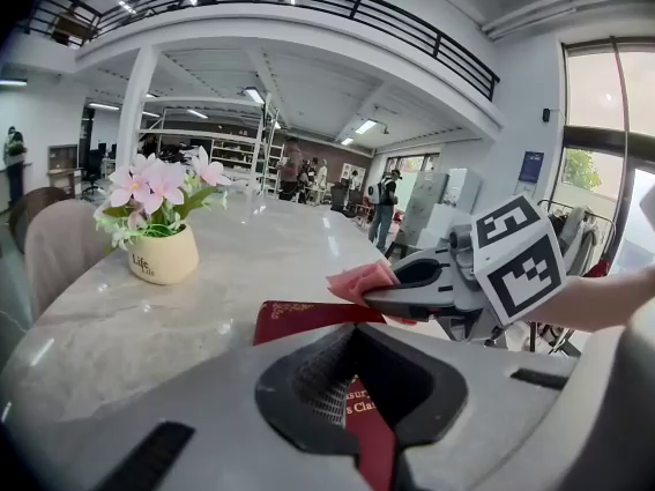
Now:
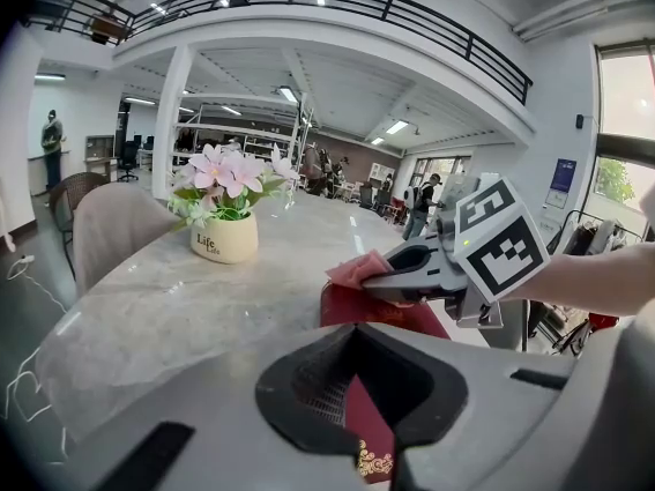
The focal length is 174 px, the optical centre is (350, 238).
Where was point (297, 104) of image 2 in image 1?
[262, 105]
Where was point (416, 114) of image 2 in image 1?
[384, 113]
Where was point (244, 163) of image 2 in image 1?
[165, 173]
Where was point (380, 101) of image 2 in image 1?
[348, 100]
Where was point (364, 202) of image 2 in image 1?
[336, 203]
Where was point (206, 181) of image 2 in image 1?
[123, 198]
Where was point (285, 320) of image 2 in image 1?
[219, 349]
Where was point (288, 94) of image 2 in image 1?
[254, 95]
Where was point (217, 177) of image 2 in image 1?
[135, 191]
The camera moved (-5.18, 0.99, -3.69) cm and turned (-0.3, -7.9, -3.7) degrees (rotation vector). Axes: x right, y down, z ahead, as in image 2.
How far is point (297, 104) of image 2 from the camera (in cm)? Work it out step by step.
In image 1: (262, 105)
Lens distortion: too large to triangulate
Depth by eye: about 172.3 cm
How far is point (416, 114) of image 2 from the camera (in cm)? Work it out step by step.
In image 1: (384, 113)
Lens distortion: too large to triangulate
Depth by eye: about 310.7 cm
